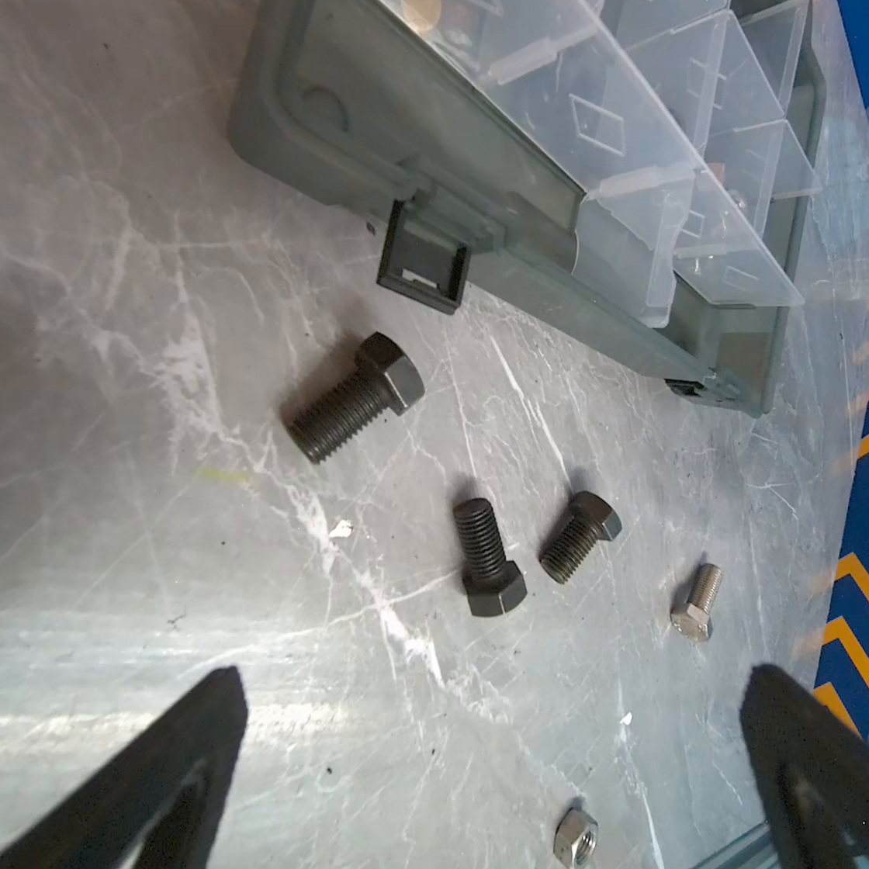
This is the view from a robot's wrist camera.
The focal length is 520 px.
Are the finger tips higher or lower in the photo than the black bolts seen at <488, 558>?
Lower.
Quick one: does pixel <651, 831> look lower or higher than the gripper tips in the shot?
Lower.
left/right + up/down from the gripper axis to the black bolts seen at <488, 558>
2 mm left and 56 mm down.
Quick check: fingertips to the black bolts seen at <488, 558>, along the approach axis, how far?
96 mm.
